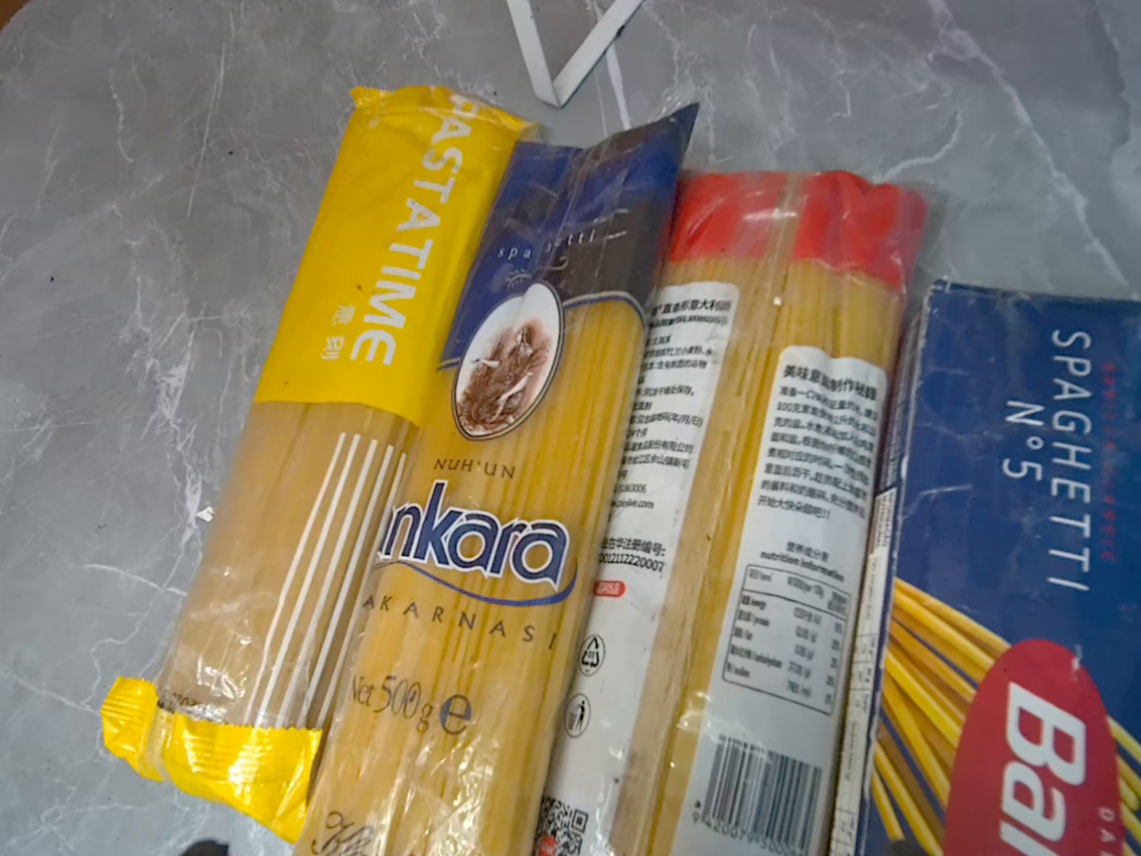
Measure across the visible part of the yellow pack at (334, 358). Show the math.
Physical size ≈ 26.1 cm
Opposite edges: (193, 795), (422, 88)
Size in the image = √((422 − 193)² + (795 − 88)²) = 743 px
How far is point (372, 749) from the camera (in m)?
0.185
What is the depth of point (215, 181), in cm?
34.3
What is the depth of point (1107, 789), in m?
0.139
